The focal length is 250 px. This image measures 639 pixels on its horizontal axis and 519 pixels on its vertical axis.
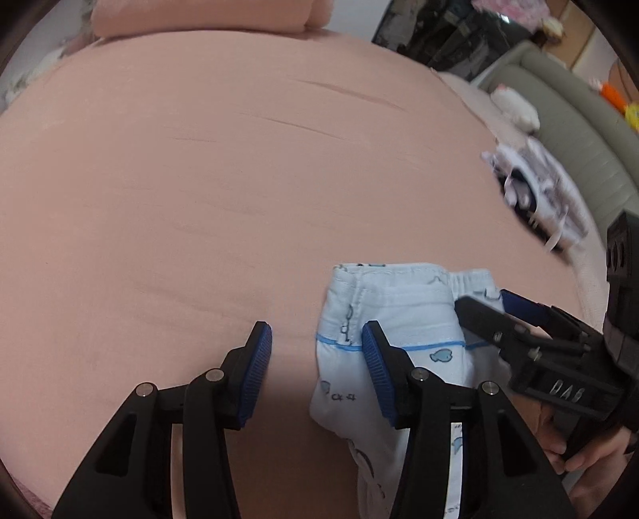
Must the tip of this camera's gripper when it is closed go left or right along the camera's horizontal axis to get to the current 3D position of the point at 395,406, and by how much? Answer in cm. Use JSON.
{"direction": "right", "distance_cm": 2.6}

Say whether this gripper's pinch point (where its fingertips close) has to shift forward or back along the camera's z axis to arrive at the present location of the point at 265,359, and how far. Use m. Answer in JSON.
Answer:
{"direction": "back", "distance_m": 0.024}

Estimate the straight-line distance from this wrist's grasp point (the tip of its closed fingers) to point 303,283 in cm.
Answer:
2.7

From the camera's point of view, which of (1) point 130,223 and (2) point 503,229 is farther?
(2) point 503,229

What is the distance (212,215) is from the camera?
5.73 inches

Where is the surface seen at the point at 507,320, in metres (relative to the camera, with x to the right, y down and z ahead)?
(0.111, 0.032, 0.106)

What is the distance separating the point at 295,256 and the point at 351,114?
22.2 cm

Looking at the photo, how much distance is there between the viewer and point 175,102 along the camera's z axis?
199mm

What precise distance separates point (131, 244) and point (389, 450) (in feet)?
0.598

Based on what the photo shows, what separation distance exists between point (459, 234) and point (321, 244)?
0.146m

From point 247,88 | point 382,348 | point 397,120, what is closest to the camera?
point 382,348

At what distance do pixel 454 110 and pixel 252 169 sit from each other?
2.055ft

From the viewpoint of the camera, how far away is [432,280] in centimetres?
14.7

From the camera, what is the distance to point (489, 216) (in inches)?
9.84

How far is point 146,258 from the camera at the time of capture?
0.396 ft

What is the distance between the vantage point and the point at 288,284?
138mm

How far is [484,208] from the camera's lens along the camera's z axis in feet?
0.833

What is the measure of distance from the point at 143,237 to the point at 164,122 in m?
0.138

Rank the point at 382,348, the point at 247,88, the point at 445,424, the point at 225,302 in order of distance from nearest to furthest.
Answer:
the point at 445,424
the point at 382,348
the point at 225,302
the point at 247,88

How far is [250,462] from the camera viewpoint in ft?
0.288

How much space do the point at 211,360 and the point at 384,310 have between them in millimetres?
98

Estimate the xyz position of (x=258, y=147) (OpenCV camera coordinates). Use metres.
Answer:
(-0.046, -0.098, 0.187)

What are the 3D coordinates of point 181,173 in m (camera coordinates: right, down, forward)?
(-0.098, -0.068, 0.155)

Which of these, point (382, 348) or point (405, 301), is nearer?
point (382, 348)

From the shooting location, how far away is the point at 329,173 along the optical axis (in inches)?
7.58

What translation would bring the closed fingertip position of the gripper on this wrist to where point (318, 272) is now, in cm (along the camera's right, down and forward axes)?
(0.3, -3.0, 1.6)

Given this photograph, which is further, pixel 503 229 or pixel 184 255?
pixel 503 229
